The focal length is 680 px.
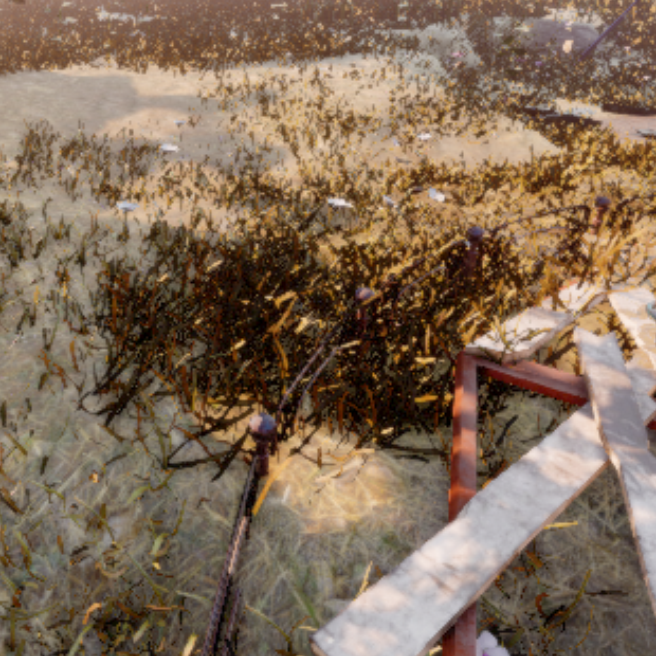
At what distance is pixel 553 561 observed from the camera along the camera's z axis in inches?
179

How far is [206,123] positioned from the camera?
1277 cm

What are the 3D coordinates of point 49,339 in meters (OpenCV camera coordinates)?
(-2.27, 0.10, 5.21)

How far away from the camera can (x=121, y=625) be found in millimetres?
4039

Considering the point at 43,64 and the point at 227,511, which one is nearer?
the point at 227,511

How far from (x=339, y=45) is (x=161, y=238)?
12790 millimetres

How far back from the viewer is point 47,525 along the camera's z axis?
401 centimetres

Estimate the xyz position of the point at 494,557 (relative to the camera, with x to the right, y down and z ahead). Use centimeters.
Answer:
(74, 107, 365)

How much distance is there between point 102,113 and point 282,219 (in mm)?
6752

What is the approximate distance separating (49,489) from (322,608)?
1661 millimetres

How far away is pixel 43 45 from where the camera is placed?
15.6m

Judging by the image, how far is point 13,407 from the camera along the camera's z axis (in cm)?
456

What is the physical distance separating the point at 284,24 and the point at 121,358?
20.3 m

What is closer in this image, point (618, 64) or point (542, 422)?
point (542, 422)

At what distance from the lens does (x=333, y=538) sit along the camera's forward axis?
4260mm

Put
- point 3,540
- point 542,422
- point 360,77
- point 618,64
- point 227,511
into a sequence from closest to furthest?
point 3,540, point 227,511, point 542,422, point 360,77, point 618,64

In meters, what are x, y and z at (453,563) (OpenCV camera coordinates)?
(0.54, 1.09, 3.57)

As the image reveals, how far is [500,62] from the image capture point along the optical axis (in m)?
23.0

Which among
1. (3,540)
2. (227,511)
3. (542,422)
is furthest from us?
(542,422)

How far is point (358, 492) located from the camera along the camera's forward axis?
15.2 ft

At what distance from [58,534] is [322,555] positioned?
158 cm

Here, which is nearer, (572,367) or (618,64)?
(572,367)

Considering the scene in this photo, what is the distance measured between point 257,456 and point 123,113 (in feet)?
35.2
